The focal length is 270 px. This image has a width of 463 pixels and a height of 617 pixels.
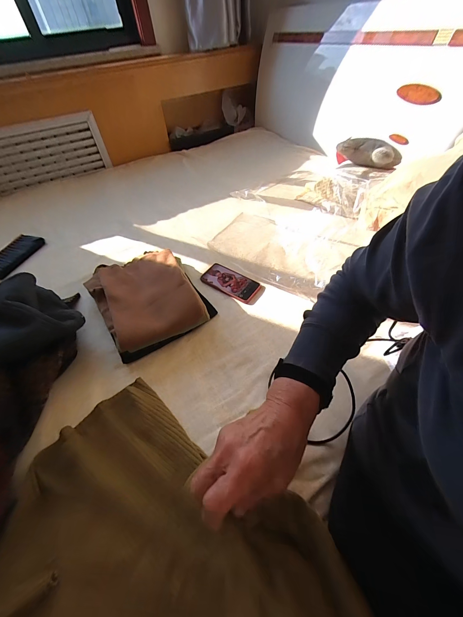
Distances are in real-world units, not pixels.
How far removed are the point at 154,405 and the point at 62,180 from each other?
1.278 m

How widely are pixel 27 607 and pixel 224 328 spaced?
1.696 ft

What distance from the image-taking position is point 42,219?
3.162 feet

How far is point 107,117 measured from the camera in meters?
1.161

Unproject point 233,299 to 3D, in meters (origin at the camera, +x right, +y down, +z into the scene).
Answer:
(0.007, -0.023, 0.701)

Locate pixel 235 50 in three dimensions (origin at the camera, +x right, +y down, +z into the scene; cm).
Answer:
(1.5, -98.2, 101.2)

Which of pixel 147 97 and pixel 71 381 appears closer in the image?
pixel 71 381

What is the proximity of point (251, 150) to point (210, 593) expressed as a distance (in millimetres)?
1477

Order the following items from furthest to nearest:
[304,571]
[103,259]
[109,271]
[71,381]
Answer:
[103,259] > [109,271] > [71,381] > [304,571]

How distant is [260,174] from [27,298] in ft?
3.698

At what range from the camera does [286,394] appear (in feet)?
0.989

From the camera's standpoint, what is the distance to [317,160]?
1121 mm

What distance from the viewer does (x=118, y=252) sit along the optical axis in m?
0.852

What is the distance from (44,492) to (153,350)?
0.988ft

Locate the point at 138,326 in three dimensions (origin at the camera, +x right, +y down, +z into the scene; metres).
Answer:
(-0.202, 0.039, 0.575)

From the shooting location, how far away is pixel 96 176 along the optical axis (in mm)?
1214

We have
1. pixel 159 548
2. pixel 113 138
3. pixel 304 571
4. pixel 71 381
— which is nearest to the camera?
pixel 304 571

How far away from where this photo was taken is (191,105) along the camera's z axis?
3.970ft

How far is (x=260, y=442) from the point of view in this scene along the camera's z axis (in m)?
0.264

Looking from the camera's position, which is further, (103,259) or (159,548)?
(103,259)

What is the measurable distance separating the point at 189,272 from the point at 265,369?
1.226 ft

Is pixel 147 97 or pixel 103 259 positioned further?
pixel 147 97

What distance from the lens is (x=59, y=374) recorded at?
53.7 centimetres
